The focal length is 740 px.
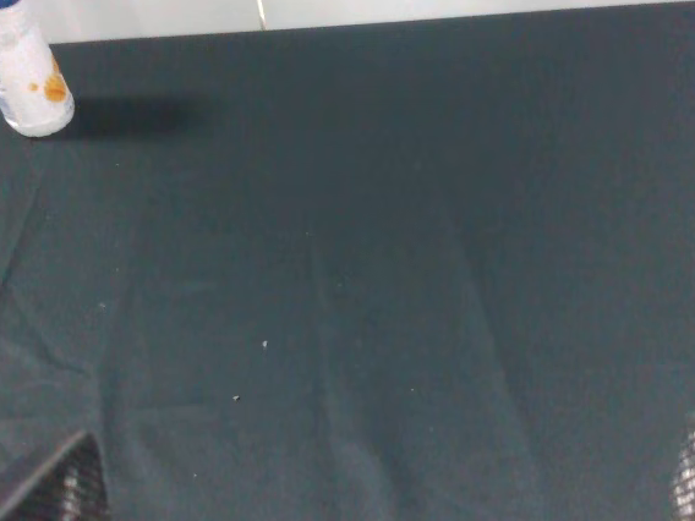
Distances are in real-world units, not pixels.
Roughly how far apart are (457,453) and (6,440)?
247 mm

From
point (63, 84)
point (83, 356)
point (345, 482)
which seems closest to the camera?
point (345, 482)

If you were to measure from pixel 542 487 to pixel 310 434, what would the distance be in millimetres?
126

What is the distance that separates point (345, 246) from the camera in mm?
499

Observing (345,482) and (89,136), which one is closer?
(345,482)

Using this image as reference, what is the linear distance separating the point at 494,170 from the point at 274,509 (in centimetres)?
28.8

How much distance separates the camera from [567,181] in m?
0.53

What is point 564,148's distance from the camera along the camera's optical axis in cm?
55.3

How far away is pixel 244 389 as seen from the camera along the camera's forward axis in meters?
0.43

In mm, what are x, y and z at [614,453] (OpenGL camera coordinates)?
(142, -102, -396)

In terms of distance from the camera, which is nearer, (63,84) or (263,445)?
(263,445)

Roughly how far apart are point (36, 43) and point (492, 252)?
35.2cm

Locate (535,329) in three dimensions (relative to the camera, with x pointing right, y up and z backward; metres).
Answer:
(0.113, -0.042, -0.449)

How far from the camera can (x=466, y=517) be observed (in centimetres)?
37.7

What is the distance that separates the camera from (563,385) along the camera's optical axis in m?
0.42

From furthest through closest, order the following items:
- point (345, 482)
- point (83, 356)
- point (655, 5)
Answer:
point (655, 5) > point (83, 356) > point (345, 482)

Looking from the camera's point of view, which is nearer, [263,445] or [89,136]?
[263,445]

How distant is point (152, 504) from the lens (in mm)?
389

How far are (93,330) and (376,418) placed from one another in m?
0.18

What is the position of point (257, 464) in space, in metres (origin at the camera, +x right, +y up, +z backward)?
(-0.048, -0.109, -0.401)

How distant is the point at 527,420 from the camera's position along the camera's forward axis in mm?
410

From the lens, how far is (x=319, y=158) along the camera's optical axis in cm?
55.7

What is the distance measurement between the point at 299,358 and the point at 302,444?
0.182ft
